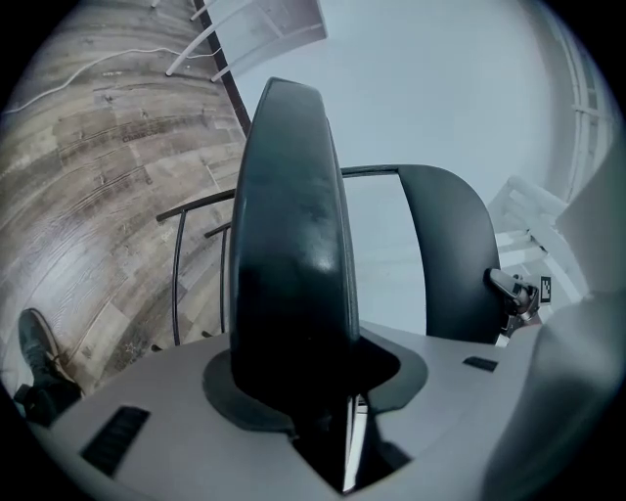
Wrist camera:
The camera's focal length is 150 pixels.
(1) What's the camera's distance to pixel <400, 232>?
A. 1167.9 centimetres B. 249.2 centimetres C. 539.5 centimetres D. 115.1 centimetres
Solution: D. 115.1 centimetres
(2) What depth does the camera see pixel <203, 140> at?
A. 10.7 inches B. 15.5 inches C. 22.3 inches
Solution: C. 22.3 inches
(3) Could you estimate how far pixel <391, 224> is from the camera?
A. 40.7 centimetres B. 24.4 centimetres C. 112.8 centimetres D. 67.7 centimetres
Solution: C. 112.8 centimetres
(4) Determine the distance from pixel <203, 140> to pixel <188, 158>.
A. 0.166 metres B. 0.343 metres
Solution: A. 0.166 metres
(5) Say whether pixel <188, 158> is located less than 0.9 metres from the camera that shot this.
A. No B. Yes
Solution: B. Yes
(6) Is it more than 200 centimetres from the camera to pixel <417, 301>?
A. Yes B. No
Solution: B. No
